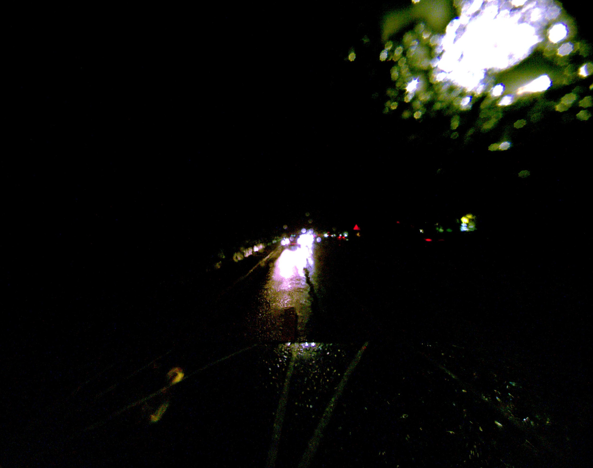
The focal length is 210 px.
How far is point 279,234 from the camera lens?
40.4 m

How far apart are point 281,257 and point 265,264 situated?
3.52 m

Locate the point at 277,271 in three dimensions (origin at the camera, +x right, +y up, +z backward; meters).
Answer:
(-0.92, -1.61, -9.52)

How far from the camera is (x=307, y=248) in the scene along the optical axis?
74.8 feet

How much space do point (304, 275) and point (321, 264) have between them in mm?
3170

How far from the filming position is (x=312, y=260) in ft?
42.7

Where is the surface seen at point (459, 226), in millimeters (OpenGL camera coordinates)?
(49193, 3136, -63266)

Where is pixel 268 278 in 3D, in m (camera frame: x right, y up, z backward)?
(-1.13, -1.64, -8.09)

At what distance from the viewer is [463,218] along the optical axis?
68.7m

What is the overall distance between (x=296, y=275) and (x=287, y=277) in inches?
25.0

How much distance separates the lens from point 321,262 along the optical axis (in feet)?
38.0

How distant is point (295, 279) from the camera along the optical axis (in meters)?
7.71

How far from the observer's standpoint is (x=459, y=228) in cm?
6308

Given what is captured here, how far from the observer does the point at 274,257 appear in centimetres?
1482

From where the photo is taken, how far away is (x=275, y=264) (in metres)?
11.5
